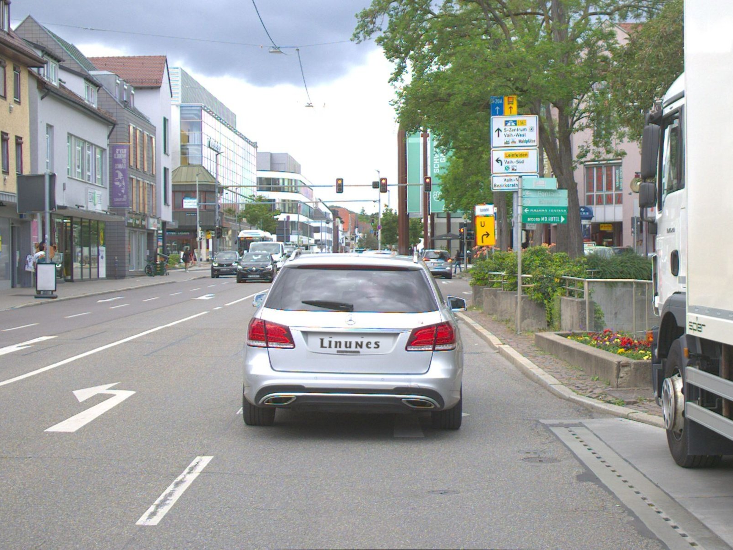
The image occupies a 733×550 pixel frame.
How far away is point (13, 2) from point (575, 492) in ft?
169

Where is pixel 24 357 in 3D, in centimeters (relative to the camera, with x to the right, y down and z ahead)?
(-471, 113, 2167)

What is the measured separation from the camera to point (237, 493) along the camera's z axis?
9.77 metres

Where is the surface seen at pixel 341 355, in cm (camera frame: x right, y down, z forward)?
(-19, 61, 1196)

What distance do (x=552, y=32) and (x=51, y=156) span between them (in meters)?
20.5

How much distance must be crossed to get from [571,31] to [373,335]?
142 ft

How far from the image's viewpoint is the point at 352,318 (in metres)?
12.0

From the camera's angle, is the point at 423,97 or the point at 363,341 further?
the point at 423,97

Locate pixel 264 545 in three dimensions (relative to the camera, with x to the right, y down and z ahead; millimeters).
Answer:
(-526, 1378, 8074)

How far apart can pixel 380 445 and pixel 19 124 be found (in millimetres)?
47641

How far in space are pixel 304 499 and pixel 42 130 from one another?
53.7m

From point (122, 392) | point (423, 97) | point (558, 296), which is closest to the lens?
point (122, 392)

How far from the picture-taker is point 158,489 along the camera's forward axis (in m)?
9.81

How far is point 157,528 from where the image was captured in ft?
27.6

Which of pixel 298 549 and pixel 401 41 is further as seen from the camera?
pixel 401 41

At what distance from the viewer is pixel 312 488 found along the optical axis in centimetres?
1024

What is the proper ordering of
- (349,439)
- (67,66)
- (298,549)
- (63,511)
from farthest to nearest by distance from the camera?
(67,66) > (349,439) > (63,511) > (298,549)

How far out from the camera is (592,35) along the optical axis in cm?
5249

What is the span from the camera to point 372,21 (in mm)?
54888

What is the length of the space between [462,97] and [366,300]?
4100 centimetres

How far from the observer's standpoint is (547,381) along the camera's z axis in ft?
60.9

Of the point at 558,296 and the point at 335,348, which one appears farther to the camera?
the point at 558,296

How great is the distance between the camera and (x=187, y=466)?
1093 centimetres
